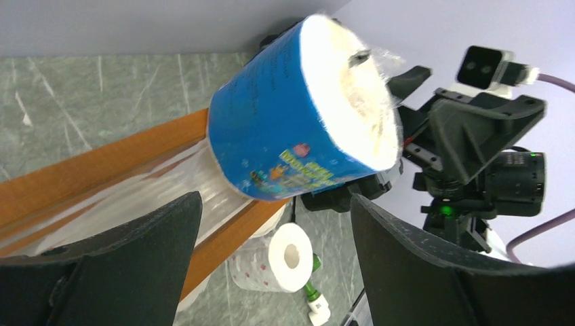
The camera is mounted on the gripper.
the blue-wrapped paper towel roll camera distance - 16 centimeters.
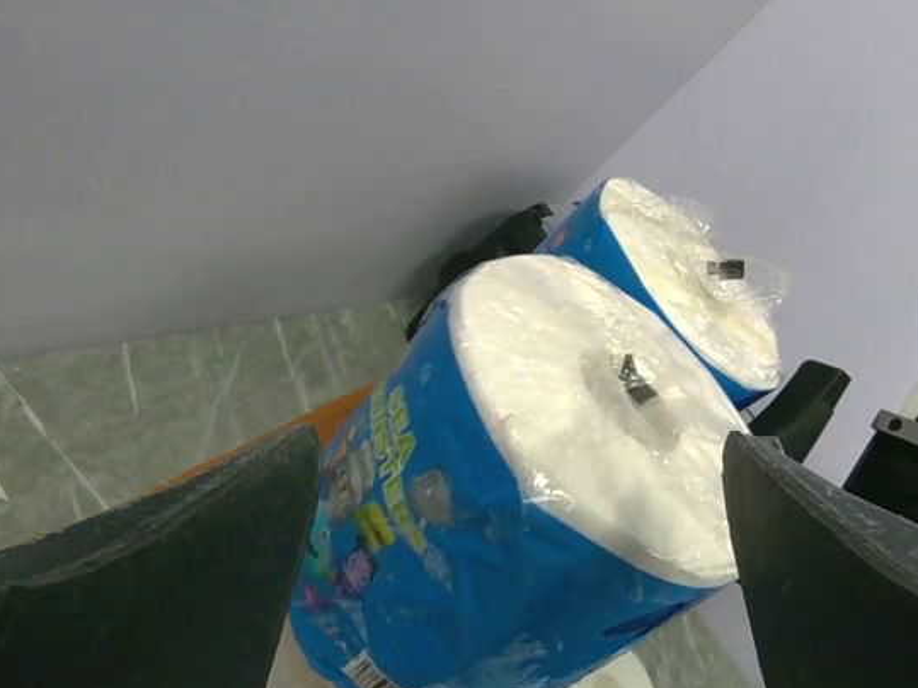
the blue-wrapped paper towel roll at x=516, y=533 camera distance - 16 centimeters.
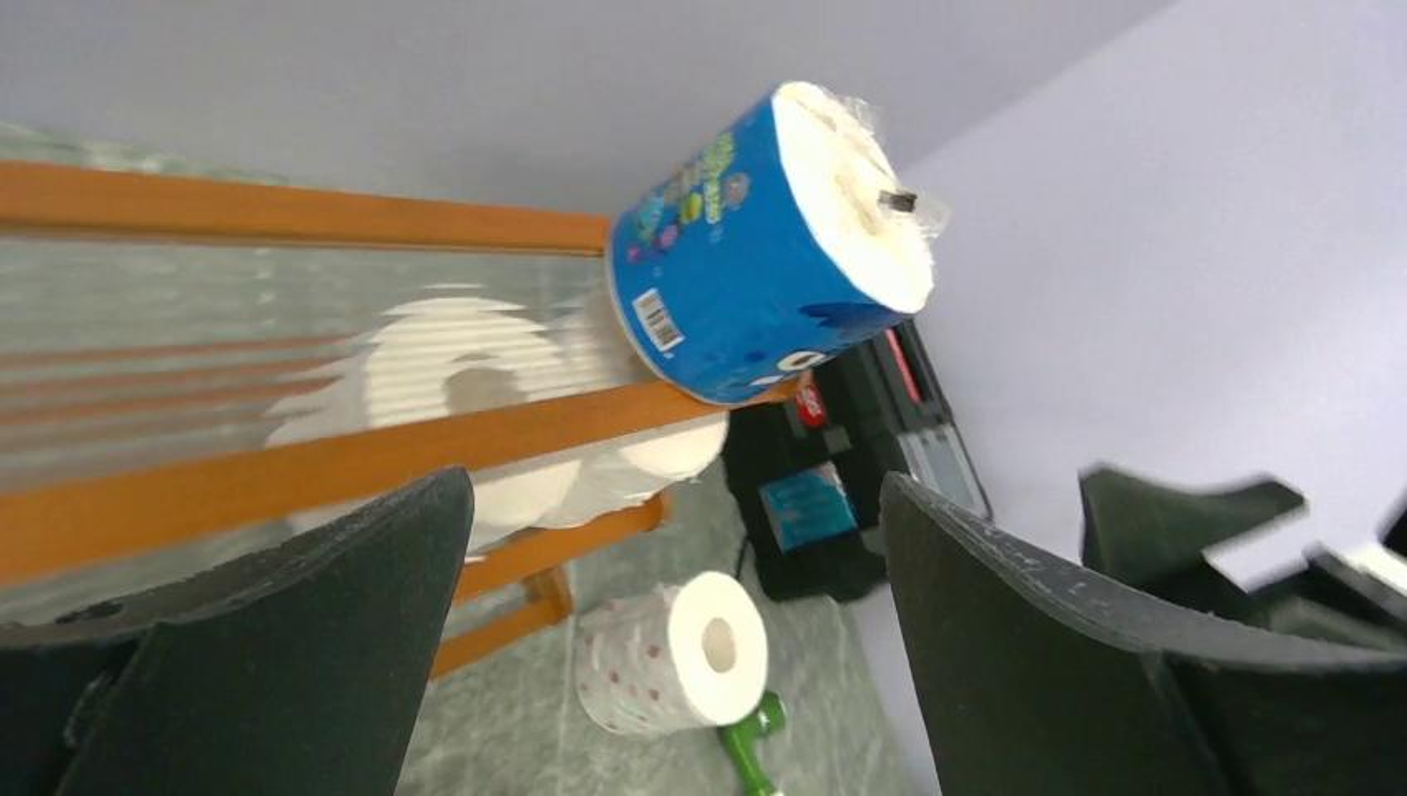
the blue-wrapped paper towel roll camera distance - 27 centimeters.
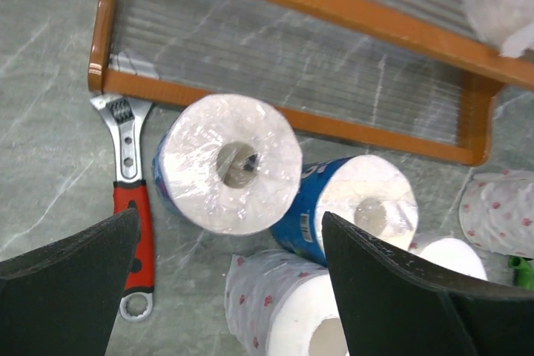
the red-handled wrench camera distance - 30 centimeters.
